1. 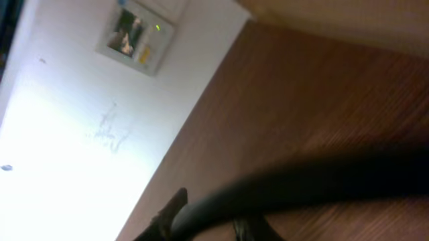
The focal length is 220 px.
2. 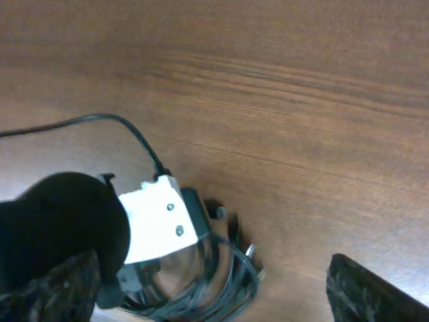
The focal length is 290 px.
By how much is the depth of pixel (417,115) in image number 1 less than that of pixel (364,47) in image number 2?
8.6 cm.
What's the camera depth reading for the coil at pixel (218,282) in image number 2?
~32.2 cm.
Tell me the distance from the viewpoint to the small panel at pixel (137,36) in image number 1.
~45.4 cm.
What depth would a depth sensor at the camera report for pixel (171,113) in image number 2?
~35.2 cm.
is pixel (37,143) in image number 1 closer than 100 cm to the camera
Yes.
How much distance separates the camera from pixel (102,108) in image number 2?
~38.0 cm.
